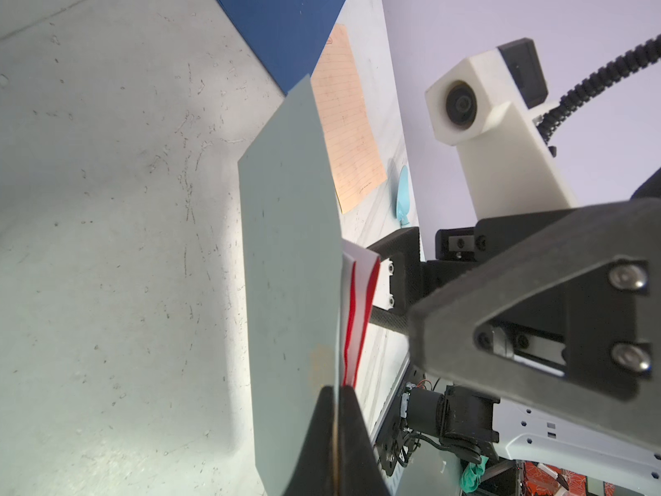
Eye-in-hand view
Prompt: the depth at the spot at (101, 385)?
Response: Approximately 6.3 in.

Prompt: the depth at the spot at (239, 474)?
Response: Approximately 9.0 in.

Prompt: the depth at the spot at (425, 366)?
Response: Approximately 2.8 in.

Prompt: the depth at the spot at (277, 86)?
Response: Approximately 10.9 in.

